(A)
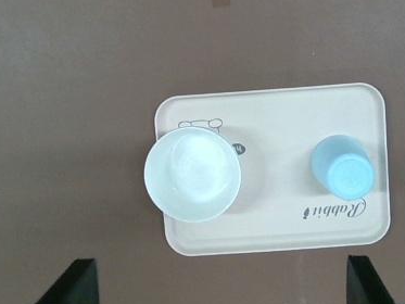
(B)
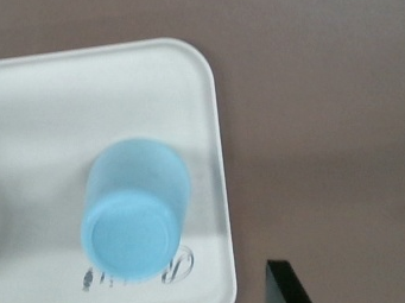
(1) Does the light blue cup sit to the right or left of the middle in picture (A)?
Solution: right
